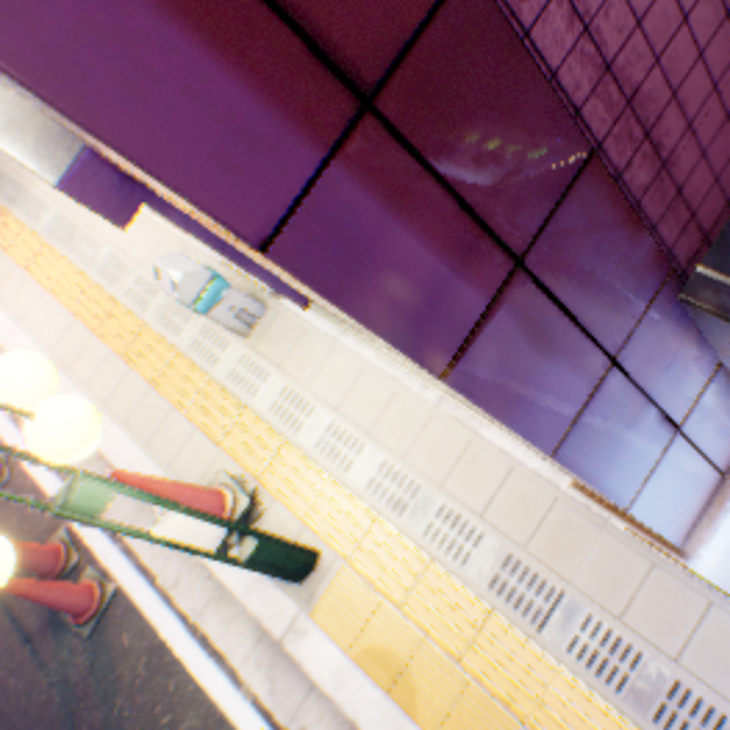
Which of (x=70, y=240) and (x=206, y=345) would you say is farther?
(x=70, y=240)

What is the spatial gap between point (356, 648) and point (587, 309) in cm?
336

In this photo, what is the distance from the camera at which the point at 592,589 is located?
4351 millimetres

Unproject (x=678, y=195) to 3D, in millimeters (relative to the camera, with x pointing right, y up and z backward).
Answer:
(936, 506, -2506)

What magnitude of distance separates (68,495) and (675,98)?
10.5ft

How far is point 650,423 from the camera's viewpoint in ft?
8.95

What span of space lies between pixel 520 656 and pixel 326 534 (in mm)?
1540

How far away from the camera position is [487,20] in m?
1.69

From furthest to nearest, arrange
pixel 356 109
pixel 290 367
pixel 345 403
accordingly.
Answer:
1. pixel 290 367
2. pixel 345 403
3. pixel 356 109

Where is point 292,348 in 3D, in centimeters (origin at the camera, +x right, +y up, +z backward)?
(-44, 12, -640)

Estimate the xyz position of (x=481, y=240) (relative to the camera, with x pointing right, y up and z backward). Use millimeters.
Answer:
(266, 274, -1932)

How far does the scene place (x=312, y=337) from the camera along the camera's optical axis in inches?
249

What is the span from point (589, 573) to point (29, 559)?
14.4 ft

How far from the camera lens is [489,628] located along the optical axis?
15.2 ft

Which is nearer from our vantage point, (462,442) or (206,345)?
(462,442)

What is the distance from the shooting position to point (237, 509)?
19.3ft

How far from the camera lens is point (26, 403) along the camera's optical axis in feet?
13.7

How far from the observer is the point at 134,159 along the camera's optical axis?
143cm

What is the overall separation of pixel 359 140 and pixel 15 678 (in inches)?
255

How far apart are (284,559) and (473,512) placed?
1130mm

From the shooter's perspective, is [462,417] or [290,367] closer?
[462,417]

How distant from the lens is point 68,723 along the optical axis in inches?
258

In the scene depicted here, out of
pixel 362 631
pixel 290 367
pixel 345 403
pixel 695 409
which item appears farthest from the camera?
pixel 290 367
